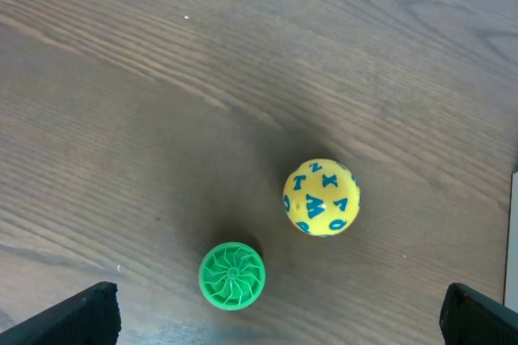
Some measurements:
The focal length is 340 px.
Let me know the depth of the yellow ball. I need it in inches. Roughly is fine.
10

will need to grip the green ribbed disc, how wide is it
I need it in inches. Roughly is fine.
2

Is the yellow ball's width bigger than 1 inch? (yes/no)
Yes

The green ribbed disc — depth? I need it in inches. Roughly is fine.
10

